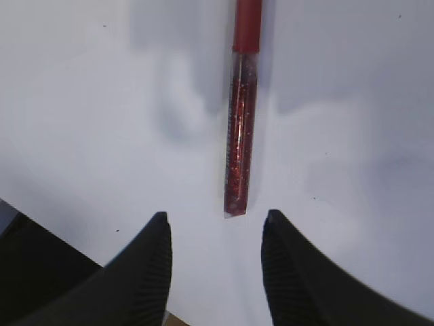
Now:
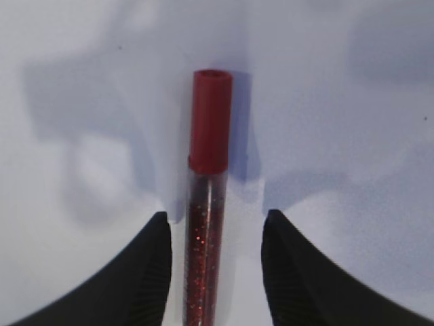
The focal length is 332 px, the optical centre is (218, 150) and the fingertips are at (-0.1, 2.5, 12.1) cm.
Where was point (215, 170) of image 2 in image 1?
[252, 50]
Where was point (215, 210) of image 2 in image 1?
[251, 84]
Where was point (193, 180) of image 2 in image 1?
[236, 59]
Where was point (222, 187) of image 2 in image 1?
[255, 67]
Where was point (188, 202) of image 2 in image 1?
[231, 78]
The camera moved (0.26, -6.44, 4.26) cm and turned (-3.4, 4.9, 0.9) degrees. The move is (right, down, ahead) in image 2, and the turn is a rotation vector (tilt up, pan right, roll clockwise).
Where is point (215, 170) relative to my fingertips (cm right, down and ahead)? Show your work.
In image 1: (252, 50)
Lens distortion: small
Without the rotation = (252, 50) rotated by (3.4, -4.9, -0.9) degrees = (222, 28)
Shift in y = 28 - 170 = -142 px
Pixels from centre = 28 - 150 = -122 px
Depth = (focal length * move down - pixels from centre * move ahead) / shift = (332 * (-6.44) - (-122) * 4.26) / (-142) = (-2138.08 - (-519.72)) / (-142) = -1618.36 / (-142) = 11.4 cm
Right of the camera = (x - centre x) * depth / focal length = (215 - 218) * 11.4 / 332 = -0.1 cm
Down from the camera = (y - centre y) * depth / focal length = (170 - 150) * 11.4 / 332 = 0.7 cm
Offset = (right, down, depth) - fingertips = (-0.1, 0.7, 11.4) - (-0.1, 2.5, 12.1) = (0.0, -1.8, -0.7) cm
Is that point where the fingertips would close? no
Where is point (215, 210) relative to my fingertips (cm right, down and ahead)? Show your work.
In image 1: (251, 84)
Lens distortion: small
Without the rotation = (251, 84) rotated by (3.4, -4.9, -0.9) degrees = (222, 63)
Shift in y = 63 - 210 = -147 px
Pixels from centre = 63 - 150 = -87 px
Depth = (focal length * move down - pixels from centre * move ahead) / shift = (332 * (-6.44) - (-87) * 4.26) / (-147) = (-2138.08 - (-370.62)) / (-147) = -1767.46 / (-147) = 12.0 cm
Right of the camera = (x - centre x) * depth / focal length = (215 - 218) * 12.0 / 332 = -0.1 cm
Down from the camera = (y - centre y) * depth / focal length = (210 - 150) * 12.0 / 332 = 2.2 cm
Offset = (right, down, depth) - fingertips = (-0.1, 2.2, 12.0) - (-0.1, 2.5, 12.1) = (0.0, -0.3, -0.1) cm
Is that point where the fingertips would close? yes
